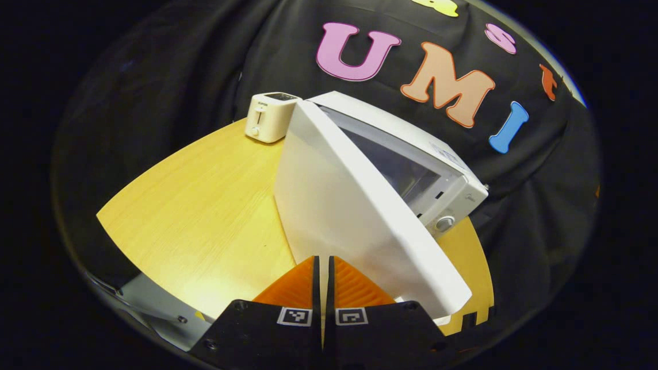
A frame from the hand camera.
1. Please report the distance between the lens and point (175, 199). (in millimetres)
Approximately 294 millimetres
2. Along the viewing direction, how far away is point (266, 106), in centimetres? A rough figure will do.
Approximately 48 centimetres
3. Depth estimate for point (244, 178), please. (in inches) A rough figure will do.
Approximately 17 inches
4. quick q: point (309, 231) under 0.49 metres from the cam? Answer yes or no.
Yes
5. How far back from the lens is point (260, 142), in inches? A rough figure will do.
Approximately 23 inches
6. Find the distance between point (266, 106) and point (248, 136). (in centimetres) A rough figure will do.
Approximately 17 centimetres
